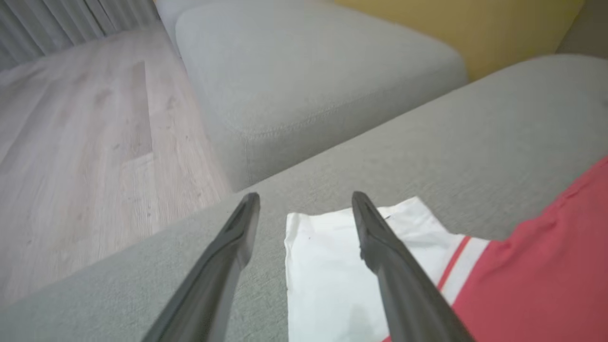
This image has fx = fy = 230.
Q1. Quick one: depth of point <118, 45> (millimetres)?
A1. 2029

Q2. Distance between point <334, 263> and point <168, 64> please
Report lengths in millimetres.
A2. 1872

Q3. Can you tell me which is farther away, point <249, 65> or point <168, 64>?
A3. point <168, 64>

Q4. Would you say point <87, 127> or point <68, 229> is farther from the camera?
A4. point <87, 127>

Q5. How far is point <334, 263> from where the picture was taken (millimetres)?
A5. 170

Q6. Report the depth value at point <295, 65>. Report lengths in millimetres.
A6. 455

